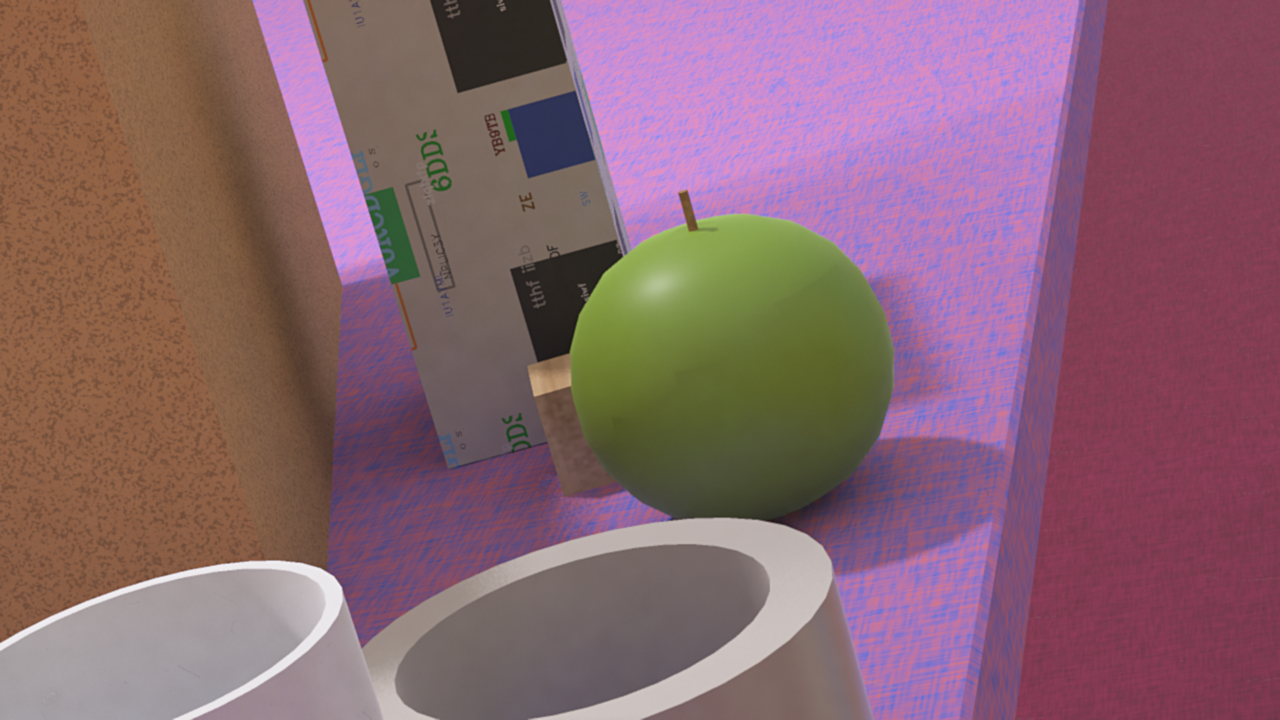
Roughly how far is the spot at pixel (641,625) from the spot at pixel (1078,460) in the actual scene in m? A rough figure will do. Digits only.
2.47
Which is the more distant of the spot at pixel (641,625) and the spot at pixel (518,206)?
spot at pixel (518,206)
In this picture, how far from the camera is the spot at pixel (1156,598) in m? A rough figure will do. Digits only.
2.68
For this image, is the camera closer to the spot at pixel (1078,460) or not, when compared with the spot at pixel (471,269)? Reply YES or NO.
NO
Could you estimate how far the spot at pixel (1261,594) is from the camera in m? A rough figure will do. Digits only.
2.62
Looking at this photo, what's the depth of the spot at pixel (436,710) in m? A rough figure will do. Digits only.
0.60
